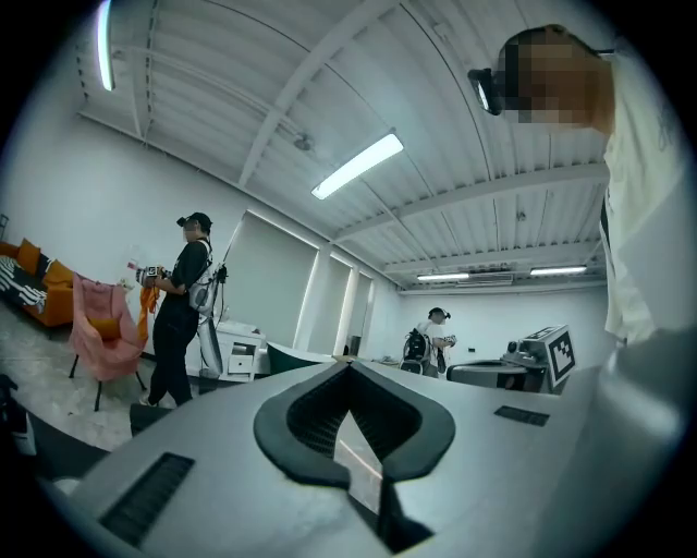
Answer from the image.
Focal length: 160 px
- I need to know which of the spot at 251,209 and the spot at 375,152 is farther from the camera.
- The spot at 251,209.
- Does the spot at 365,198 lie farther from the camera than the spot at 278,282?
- Nope.
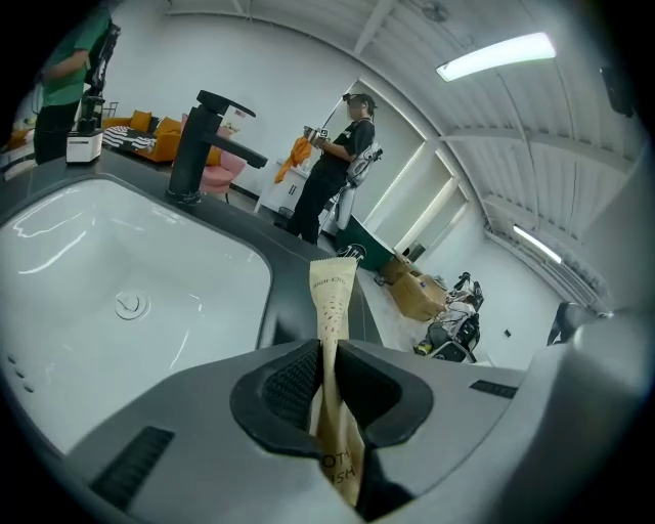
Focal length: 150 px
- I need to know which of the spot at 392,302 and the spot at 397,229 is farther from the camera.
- The spot at 397,229.
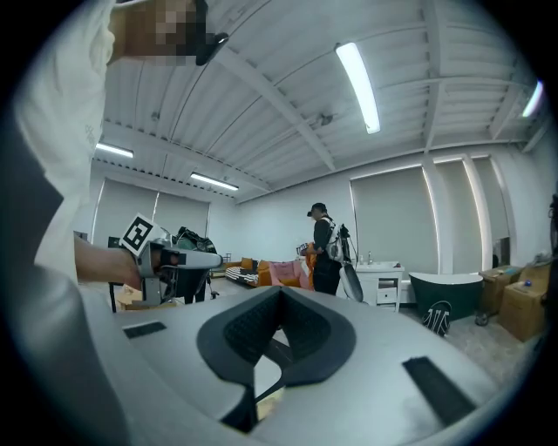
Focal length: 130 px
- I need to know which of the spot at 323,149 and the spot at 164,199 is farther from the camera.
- The spot at 164,199.
